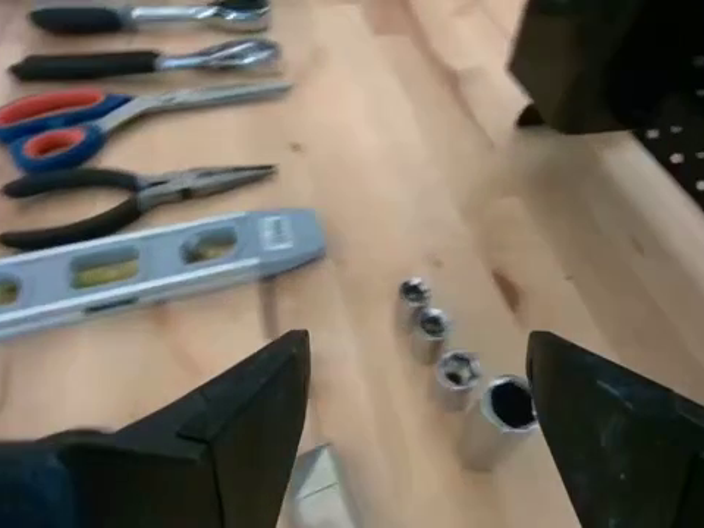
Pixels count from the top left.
**Question:** Would you disagree or agree with calling it a mistake to say the scissors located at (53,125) is right of the gripper from the camera's view?
**Answer:** Agree.

**Question:** Nudging the scissors so it sits nearer the image's vertical centre line means moving it which way, left or right?
**Answer:** Right.

